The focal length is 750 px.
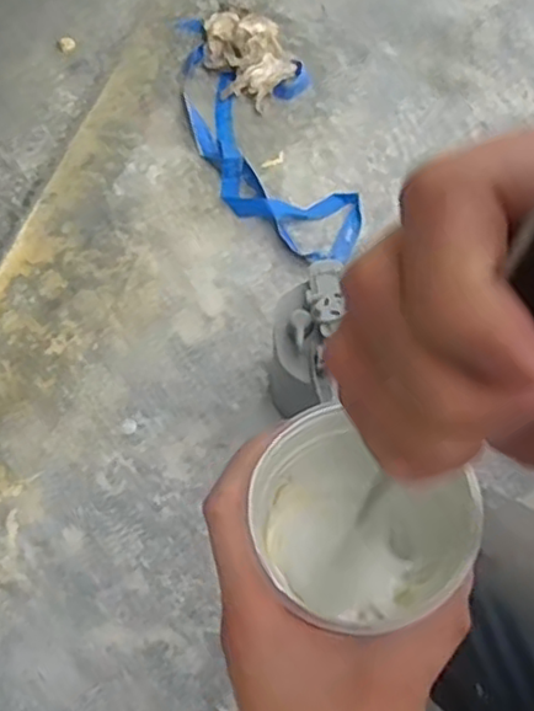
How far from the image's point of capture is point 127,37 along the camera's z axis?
1.07 m

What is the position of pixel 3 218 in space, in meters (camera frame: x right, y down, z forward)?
(-0.327, -0.170, 0.923)

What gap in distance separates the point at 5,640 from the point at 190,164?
0.60 meters

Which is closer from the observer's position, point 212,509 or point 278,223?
point 212,509

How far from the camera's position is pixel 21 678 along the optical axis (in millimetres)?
713

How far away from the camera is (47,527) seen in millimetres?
774

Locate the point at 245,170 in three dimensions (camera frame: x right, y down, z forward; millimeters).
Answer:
(-28, -237, 958)

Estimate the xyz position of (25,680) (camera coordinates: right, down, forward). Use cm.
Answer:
(-22.9, 30.7, 71.2)

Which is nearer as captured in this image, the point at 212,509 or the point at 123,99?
the point at 212,509

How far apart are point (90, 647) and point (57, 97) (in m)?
0.70

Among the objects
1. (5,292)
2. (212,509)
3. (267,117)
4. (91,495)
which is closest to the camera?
(212,509)

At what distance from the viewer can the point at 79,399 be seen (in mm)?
834

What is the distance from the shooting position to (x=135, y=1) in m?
1.09

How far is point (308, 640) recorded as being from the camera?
25.8 centimetres

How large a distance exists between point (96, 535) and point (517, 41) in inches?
35.61

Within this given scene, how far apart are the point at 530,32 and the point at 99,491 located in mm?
897

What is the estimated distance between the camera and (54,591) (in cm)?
74.6

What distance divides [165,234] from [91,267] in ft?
0.33

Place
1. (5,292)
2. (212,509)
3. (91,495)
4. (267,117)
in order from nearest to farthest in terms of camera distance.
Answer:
(212,509), (91,495), (5,292), (267,117)

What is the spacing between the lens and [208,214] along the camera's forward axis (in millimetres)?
951

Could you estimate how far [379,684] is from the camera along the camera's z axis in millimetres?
253

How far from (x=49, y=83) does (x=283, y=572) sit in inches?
35.80

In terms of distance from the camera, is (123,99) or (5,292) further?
(123,99)
